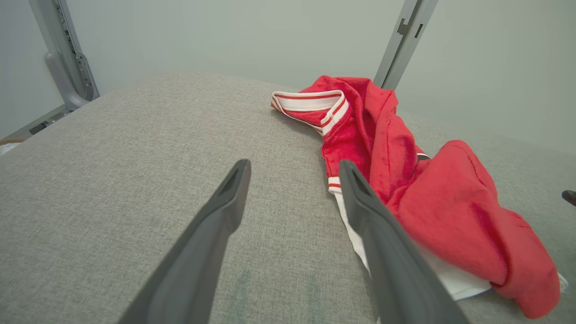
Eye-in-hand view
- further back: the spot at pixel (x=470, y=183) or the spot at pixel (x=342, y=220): The spot at pixel (x=342, y=220)
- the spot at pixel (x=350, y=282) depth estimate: 15.9 cm
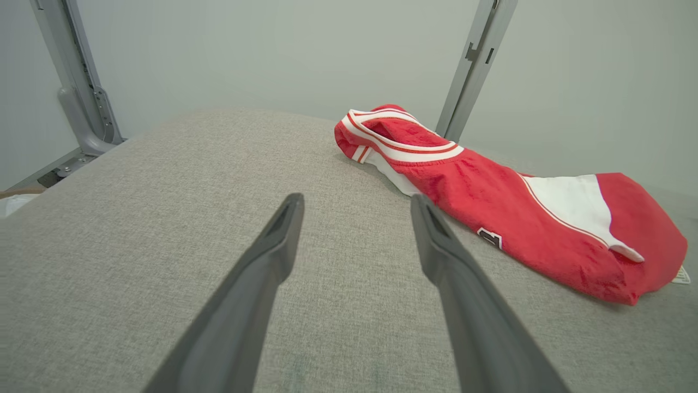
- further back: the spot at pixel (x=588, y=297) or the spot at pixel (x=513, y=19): The spot at pixel (x=513, y=19)
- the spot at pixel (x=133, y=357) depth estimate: 14.5 cm
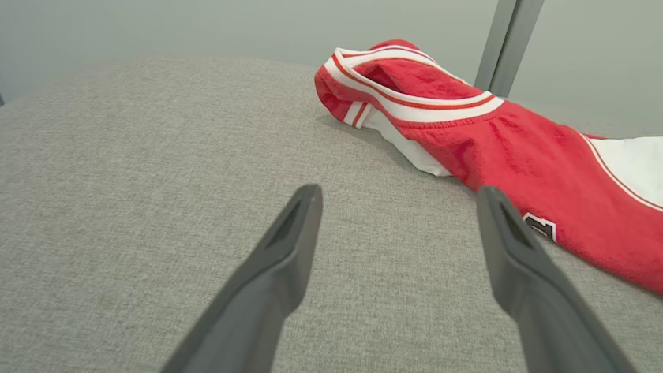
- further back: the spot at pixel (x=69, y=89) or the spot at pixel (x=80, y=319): The spot at pixel (x=69, y=89)
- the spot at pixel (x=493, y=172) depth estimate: 24.7 cm
